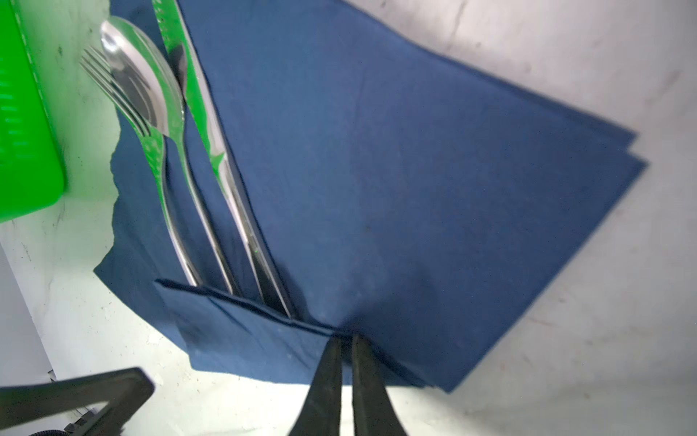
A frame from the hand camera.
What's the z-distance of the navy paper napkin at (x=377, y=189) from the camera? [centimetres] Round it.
8cm
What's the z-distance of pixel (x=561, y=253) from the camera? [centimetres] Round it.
6cm
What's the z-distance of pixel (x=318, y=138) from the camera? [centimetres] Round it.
8cm
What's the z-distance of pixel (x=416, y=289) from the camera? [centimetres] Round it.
8cm
